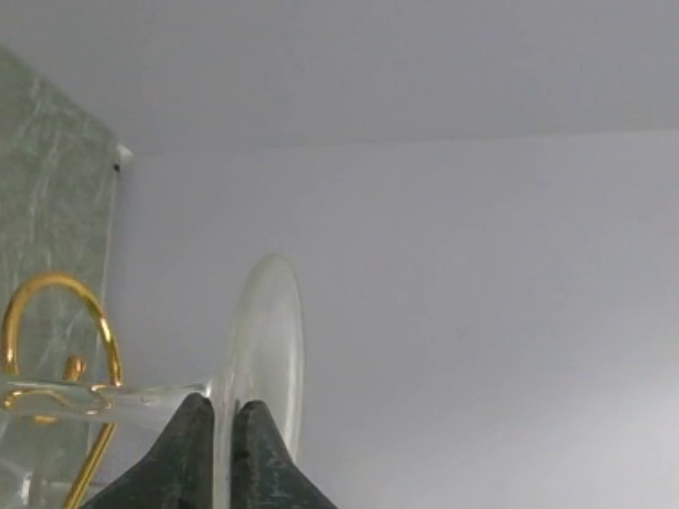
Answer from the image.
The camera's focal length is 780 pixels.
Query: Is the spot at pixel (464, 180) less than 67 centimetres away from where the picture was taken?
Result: no
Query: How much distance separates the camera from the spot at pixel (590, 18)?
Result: ~65.0 centimetres
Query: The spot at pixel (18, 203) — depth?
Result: ~70.9 centimetres
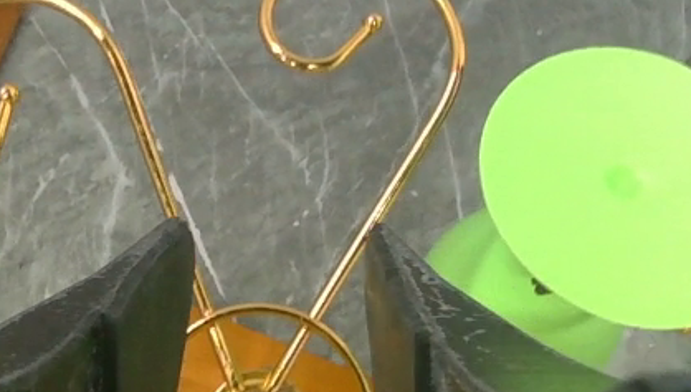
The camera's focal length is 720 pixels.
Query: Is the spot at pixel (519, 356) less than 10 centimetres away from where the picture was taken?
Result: yes
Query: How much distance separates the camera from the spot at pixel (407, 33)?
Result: ~59.2 centimetres
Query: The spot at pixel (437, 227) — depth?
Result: ~54.1 centimetres
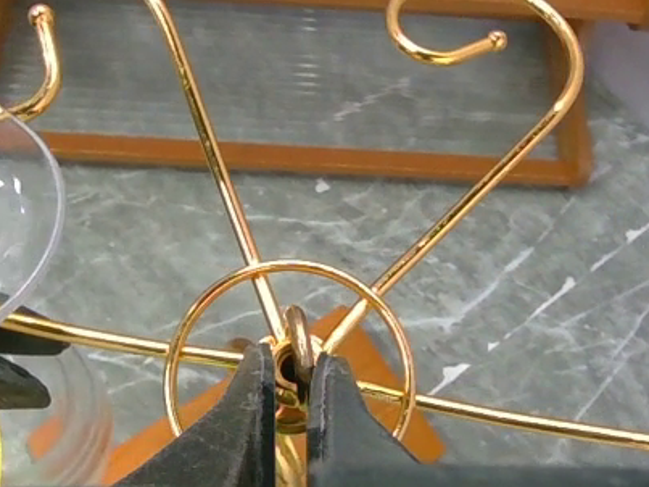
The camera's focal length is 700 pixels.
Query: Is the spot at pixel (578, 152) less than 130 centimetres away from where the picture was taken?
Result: yes
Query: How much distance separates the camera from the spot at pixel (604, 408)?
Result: ~49.2 centimetres
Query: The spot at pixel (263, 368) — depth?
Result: ~13.0 centimetres
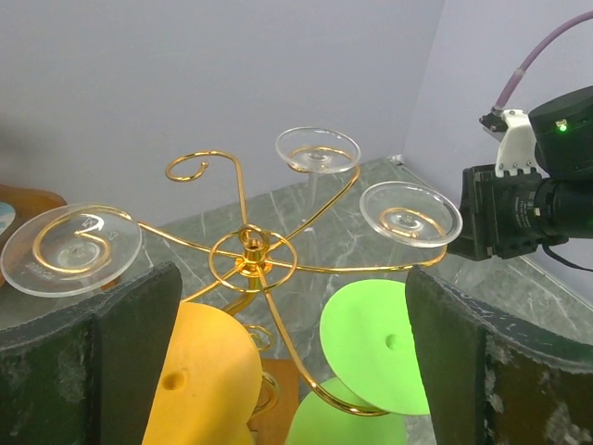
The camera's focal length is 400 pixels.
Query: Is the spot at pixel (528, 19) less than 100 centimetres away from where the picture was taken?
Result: yes
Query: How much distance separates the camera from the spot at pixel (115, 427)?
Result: ~10.0 centimetres
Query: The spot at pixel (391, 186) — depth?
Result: ~28.6 centimetres
